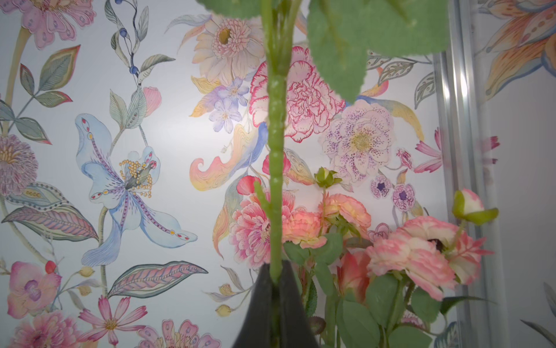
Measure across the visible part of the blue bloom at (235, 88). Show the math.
Real size ≈ 3.7 cm
Edges: (231, 100), (239, 78)
Size in the image = √((239 − 231)² + (100 − 78)²) = 23 px
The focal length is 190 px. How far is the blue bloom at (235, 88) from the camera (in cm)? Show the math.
Depth = focal length × real size / size in the image = 190 × 3.7 / 23 = 30.6 cm
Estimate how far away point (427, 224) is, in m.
0.231
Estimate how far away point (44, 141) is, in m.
0.320
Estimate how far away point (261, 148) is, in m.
0.323
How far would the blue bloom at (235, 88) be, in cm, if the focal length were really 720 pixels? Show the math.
Depth = focal length × real size / size in the image = 720 × 3.7 / 23 = 115.8 cm
